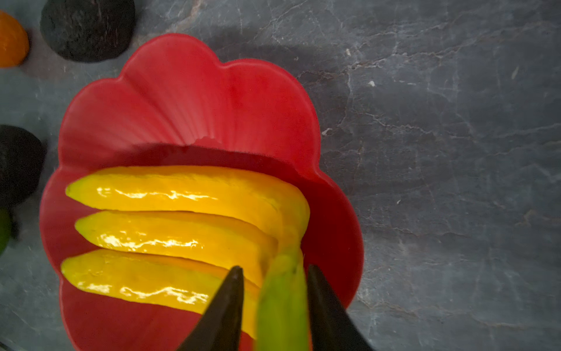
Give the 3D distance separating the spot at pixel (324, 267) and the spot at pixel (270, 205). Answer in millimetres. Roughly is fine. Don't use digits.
fifty-four millimetres
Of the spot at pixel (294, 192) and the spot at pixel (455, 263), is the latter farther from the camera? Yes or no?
yes
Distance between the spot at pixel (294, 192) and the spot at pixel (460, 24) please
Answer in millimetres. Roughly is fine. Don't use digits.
one hundred sixty-one millimetres
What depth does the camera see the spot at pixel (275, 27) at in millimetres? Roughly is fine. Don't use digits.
one hundred seventy millimetres
